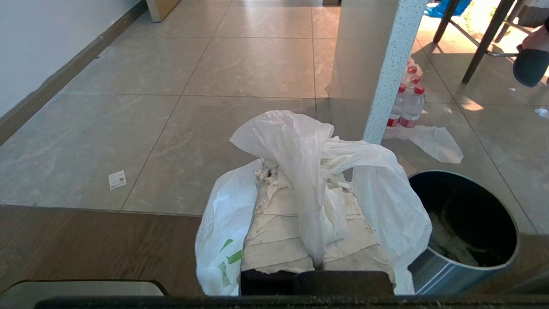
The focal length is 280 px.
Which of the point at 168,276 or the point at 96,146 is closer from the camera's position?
the point at 168,276

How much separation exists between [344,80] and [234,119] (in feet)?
1.667

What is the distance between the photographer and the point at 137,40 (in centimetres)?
172.5

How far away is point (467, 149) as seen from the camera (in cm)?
107.9

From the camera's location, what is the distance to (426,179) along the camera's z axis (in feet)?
1.926

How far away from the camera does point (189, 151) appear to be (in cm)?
104.7

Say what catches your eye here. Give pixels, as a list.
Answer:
- steel bin (467,258)
- trash bag (385,193)

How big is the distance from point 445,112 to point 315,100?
23.01 inches

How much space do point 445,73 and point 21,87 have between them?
6.600ft

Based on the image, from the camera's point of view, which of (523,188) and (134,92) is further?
(134,92)

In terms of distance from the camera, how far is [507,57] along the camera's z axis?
1542 mm

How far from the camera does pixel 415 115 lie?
1.018 meters

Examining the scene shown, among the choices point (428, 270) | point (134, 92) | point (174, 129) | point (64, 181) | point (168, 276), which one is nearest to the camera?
point (428, 270)

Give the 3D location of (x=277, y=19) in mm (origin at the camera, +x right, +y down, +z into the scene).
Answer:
(8, -951, 1926)

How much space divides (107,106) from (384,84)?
48.22 inches

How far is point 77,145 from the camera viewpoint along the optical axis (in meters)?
1.083

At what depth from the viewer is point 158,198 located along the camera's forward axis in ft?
2.975

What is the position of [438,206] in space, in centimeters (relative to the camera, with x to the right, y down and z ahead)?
(36.4, 11.4, 61.6)
